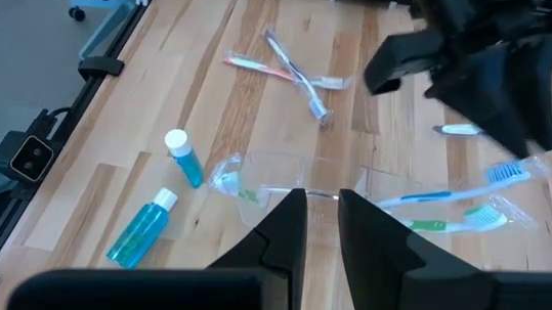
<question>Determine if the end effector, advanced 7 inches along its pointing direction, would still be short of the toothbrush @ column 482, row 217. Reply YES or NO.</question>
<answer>NO</answer>
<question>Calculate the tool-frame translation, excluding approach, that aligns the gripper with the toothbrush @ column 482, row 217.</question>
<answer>4.8 inches right and 2.8 inches down</answer>
